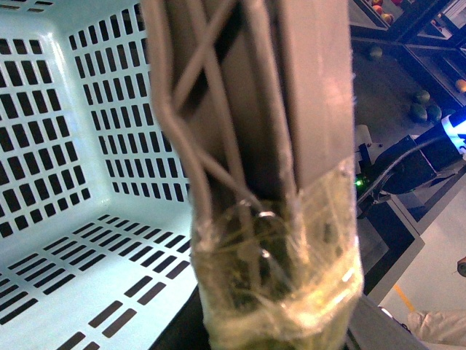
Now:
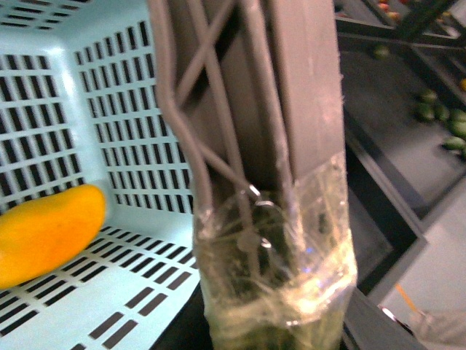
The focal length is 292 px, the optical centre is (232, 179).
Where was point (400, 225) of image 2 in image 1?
[398, 226]
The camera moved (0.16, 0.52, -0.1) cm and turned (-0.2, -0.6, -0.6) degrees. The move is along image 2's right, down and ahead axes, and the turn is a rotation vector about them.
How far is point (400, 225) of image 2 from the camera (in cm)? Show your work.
In image 1: (398, 226)
Lens distortion: small
Without the rotation = (398, 226) rotated by (0.2, 0.6, 0.6) degrees = (401, 227)
Disparity in y = 227 - 225 = 2 px, too small to triangulate
Estimated depth ~ 67.8 cm
